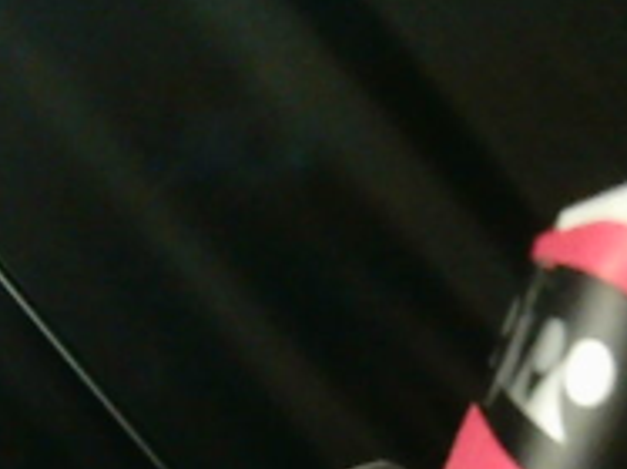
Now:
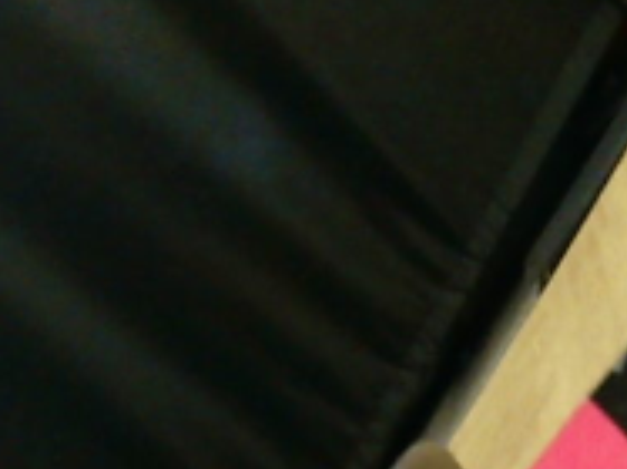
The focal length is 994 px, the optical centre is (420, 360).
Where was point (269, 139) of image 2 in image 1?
[448, 203]
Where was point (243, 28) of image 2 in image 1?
[437, 96]
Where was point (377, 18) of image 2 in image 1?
[568, 98]
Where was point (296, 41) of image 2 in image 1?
[487, 113]
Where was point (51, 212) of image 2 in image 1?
[239, 250]
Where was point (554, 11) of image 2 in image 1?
out of view
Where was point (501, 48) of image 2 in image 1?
out of view
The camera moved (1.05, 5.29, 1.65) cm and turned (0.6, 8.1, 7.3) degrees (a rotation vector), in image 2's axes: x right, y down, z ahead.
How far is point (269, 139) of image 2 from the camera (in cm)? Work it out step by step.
In image 1: (448, 203)
Lens distortion: small
With the camera's turn undone = (448, 203) rotated by (-0.6, -8.1, -7.3) degrees = (288, 219)
Disparity in y = 219 - 139 = 80 px
Pixels from centre = 219 - 360 = -141 px
Depth = (focal length * move down - pixels from centre * move ahead) / disparity = (994 * 5.29 - (-141) * 1.65) / 80 = (5258.26 - (-232.65)) / 80 = 5490.91 / 80 = 68.6 cm
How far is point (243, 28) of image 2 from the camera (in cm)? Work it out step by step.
In image 1: (437, 96)
Lens distortion: small
With the camera's turn undone = (437, 96) rotated by (-0.6, -8.1, -7.3) degrees = (263, 114)
Disparity in y = 114 - 28 = 86 px
Pixels from centre = 114 - 360 = -246 px
Depth = (focal length * move down - pixels from centre * move ahead) / disparity = (994 * 5.29 - (-246) * 1.65) / 86 = (5258.26 - (-405.9)) / 86 = 5664.16 / 86 = 65.9 cm
